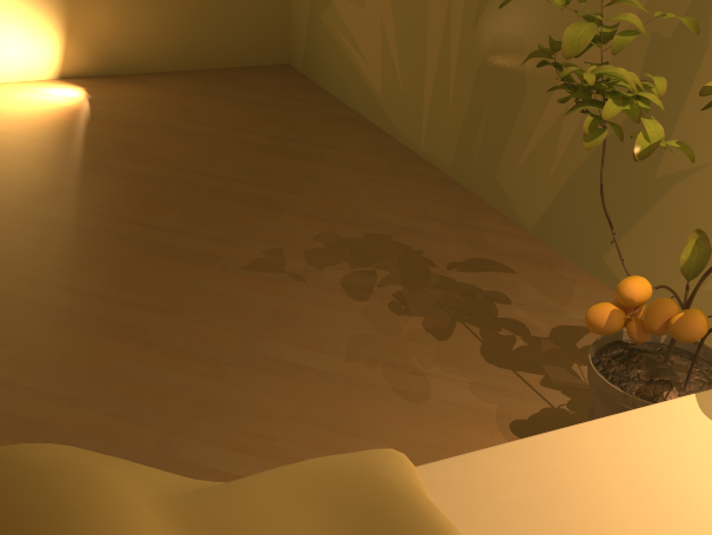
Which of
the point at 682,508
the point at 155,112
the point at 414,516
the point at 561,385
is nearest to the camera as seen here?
the point at 414,516

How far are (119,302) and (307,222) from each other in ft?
2.12

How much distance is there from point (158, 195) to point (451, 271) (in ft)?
2.80

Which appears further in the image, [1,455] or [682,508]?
[682,508]

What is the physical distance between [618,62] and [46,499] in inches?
73.3

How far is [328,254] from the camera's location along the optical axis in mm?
2642

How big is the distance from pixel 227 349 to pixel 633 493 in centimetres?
113

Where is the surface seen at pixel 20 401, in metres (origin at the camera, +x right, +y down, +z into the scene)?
(-0.64, 0.26, 1.97)

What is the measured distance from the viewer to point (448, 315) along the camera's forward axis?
2.41 m

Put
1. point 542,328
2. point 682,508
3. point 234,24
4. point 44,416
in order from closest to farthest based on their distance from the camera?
point 682,508 → point 44,416 → point 542,328 → point 234,24

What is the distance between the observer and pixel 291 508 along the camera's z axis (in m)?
1.11

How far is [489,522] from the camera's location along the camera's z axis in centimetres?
118

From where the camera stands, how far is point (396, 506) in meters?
1.08

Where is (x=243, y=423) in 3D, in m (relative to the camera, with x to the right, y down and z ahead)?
(-0.21, 0.30, 1.96)

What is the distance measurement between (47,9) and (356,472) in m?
2.89

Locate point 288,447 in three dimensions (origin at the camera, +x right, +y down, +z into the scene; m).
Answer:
(-0.12, 0.33, 1.91)

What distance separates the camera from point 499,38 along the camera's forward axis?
287 centimetres

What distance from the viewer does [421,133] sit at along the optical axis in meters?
3.30

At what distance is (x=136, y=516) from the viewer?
1.03 meters

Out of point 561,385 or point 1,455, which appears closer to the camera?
point 1,455

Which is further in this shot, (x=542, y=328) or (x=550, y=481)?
(x=542, y=328)

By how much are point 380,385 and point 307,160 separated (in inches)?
48.9

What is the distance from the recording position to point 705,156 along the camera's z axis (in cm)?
227
